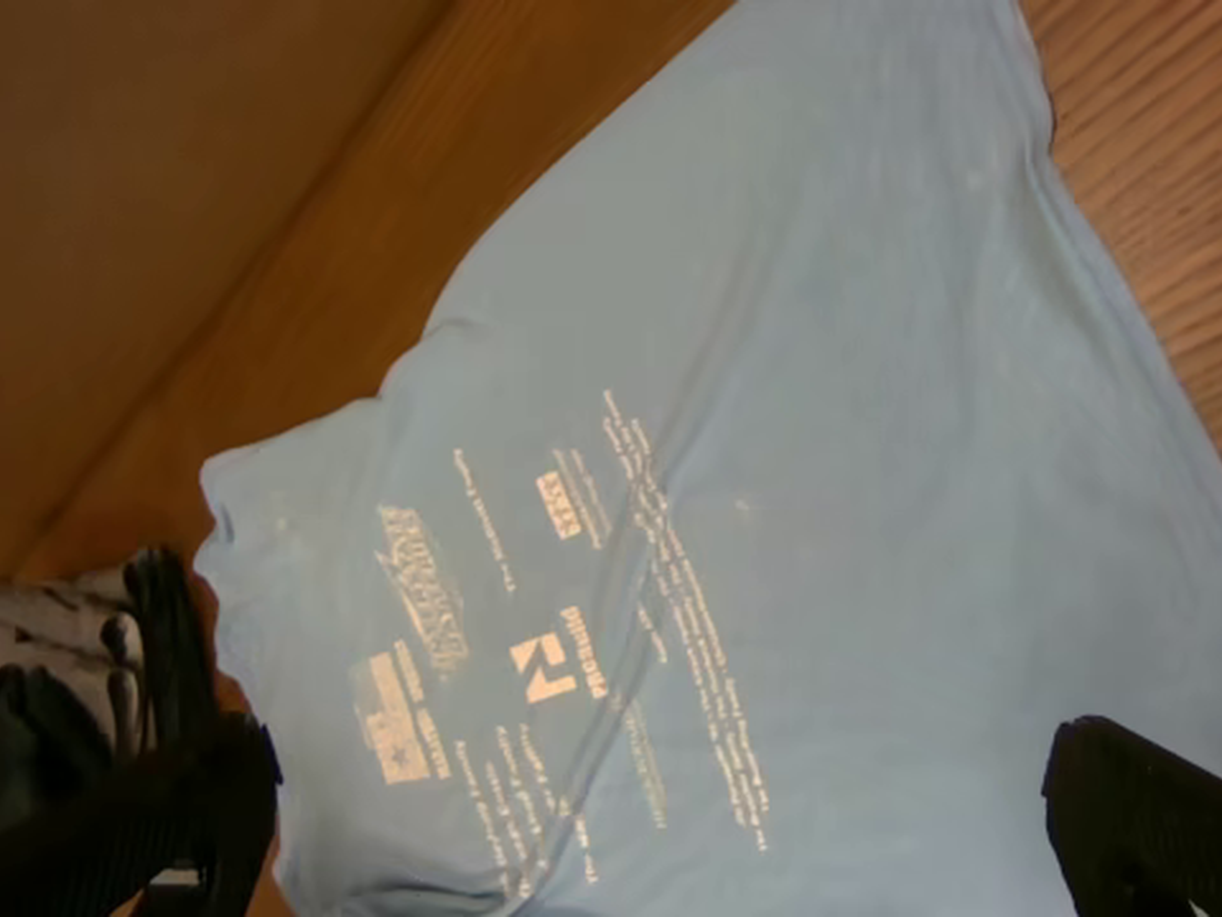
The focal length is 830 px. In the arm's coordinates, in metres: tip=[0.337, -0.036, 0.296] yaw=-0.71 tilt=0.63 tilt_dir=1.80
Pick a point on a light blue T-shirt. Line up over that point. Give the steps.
Light blue T-shirt: at (765, 520)
Where the gripper would land: (1023, 493)
Gap right in the picture ~ -0.122 m
Gap up in the picture ~ -0.022 m
Picture right, in the arm's axes = (cos(yaw), sin(yaw)) = (cos(-0.71), sin(-0.71)) = (0.758, -0.652)
Picture up, in the arm's axes = (-sin(yaw), cos(yaw)) = (0.652, 0.758)
Move = gap right * picture right + gap up * picture up = -0.122 * (0.758, -0.652) + (-0.022) * (0.652, 0.758) = (-0.107, 0.063) m
Goal = tip + move = (0.337, -0.036) + (-0.107, 0.063) = (0.230, 0.027) m
Distance to move = sqrt((-0.107)**2 + 0.063**2) = 0.124 m
Already lined up (within 0.02 m)? 0.124 >= 0.02, so no
